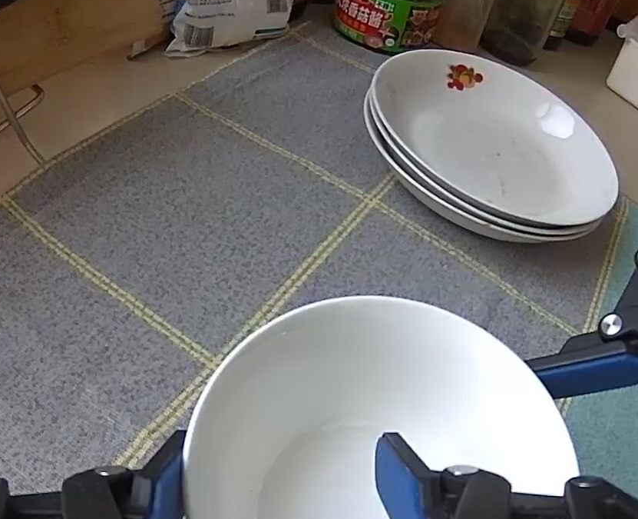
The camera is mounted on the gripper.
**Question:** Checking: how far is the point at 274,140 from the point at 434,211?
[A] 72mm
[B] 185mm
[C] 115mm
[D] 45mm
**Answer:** [C]

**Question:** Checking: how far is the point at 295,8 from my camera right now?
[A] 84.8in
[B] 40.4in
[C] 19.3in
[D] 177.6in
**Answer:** [C]

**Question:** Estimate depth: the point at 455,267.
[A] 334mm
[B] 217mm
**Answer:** [A]

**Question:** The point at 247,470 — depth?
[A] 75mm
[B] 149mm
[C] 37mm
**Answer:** [B]

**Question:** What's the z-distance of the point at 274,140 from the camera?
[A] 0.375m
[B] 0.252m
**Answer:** [A]

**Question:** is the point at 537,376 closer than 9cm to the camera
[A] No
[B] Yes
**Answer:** [A]

